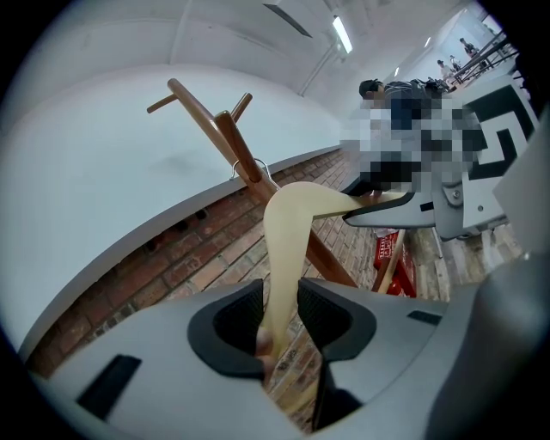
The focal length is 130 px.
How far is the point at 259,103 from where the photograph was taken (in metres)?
0.779

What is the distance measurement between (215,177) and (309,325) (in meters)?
0.389

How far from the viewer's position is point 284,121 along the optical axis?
80.4 cm

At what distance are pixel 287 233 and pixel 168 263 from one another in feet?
1.326

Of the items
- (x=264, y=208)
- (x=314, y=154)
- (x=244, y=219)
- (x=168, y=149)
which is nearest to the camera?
(x=168, y=149)

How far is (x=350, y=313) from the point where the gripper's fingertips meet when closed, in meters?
0.071

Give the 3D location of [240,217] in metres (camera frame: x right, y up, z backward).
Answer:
(-0.137, 0.004, -0.477)

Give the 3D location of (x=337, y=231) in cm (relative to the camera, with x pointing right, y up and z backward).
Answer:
(35.9, -7.5, -72.4)

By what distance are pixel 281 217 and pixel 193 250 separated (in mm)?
378

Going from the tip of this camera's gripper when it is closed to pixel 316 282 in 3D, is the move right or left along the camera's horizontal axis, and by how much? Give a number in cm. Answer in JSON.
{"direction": "right", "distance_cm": 1.9}

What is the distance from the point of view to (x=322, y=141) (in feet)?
3.201

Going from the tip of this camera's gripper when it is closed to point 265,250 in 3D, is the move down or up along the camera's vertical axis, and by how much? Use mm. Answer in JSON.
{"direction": "down", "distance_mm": 63}

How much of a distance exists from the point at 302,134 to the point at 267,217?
3.179 ft

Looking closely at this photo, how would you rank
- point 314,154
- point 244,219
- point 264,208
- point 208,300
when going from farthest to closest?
point 314,154, point 264,208, point 244,219, point 208,300

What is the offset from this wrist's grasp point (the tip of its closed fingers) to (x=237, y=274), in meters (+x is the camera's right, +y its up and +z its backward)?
(-0.133, -0.126, -0.278)

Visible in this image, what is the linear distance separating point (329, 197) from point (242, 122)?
663 millimetres

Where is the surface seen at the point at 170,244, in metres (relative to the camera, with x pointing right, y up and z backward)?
(-0.326, -0.079, -0.330)

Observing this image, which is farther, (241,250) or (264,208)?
(264,208)

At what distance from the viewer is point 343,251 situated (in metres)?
0.675

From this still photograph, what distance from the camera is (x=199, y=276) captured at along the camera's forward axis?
335 millimetres

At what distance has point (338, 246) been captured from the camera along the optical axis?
0.672m

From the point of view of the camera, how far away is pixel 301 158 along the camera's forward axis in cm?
74.3

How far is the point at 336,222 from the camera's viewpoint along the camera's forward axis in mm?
762

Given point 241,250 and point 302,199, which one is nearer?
point 302,199

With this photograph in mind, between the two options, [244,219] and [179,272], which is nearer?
[179,272]

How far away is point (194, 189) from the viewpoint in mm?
301

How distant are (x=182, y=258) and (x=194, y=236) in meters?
0.077
